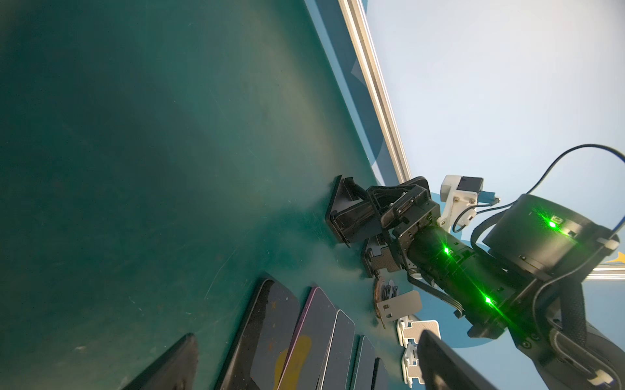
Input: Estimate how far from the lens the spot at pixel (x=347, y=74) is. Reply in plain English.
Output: The spot at pixel (x=347, y=74) lies at roughly 456 mm from the camera.
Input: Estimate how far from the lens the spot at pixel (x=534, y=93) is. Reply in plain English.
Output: The spot at pixel (x=534, y=93) lies at roughly 399 mm from the camera.
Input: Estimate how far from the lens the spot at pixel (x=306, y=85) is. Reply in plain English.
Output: The spot at pixel (x=306, y=85) lies at roughly 354 mm from the camera.
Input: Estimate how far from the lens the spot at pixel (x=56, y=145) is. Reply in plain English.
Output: The spot at pixel (x=56, y=145) lies at roughly 125 mm from the camera.
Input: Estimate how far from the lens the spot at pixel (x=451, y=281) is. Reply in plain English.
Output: The spot at pixel (x=451, y=281) lies at roughly 217 mm from the camera.
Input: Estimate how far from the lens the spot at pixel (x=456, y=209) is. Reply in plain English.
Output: The spot at pixel (x=456, y=209) lies at roughly 284 mm from the camera.
